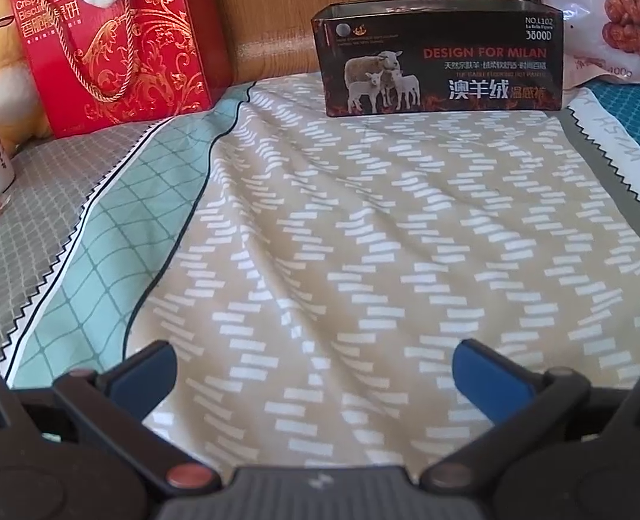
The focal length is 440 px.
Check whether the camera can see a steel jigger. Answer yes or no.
no

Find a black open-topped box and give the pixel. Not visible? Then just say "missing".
column 439, row 57

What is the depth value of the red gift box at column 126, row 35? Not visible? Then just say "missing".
Looks like 36.9 cm.

